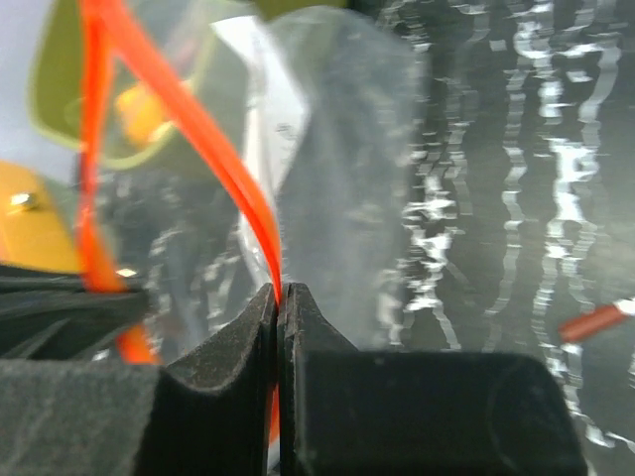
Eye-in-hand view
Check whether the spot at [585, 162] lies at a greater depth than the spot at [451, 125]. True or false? False
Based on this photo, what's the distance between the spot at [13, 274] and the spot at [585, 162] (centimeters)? About 36.1 cm apart.
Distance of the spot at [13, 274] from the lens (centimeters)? It's about 18.2 cm away.
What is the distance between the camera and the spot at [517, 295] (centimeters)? I'd say 32.8 cm.
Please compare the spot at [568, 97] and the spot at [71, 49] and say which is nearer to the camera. The spot at [568, 97] is closest.
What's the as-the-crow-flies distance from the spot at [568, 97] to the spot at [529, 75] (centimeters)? About 3.5 cm.
